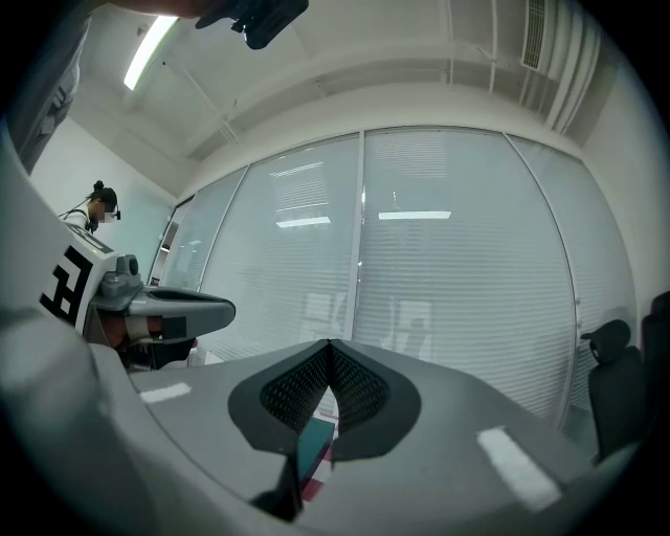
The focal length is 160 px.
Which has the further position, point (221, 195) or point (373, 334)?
point (221, 195)

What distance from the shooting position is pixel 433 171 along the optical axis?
65.3cm

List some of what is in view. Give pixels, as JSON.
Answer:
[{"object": "person", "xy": [99, 204]}]

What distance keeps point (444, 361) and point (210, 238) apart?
160.0 cm

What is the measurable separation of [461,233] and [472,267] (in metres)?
0.142

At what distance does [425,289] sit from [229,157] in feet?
8.136

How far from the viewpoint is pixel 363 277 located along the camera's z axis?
611 mm

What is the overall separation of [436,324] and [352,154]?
39.74 inches

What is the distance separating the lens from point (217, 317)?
0.393 feet

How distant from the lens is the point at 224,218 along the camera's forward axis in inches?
43.15

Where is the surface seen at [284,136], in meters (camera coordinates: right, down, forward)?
(-0.485, -1.248, 1.254)

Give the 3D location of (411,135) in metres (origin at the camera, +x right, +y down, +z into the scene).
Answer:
(0.496, -0.824, 0.780)

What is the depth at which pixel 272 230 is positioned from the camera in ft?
2.797

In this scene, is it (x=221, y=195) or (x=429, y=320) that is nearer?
(x=429, y=320)

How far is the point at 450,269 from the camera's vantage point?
1.662 feet

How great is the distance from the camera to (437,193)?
2.012 feet

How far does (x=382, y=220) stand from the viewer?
662 millimetres

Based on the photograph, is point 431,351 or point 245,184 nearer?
point 431,351
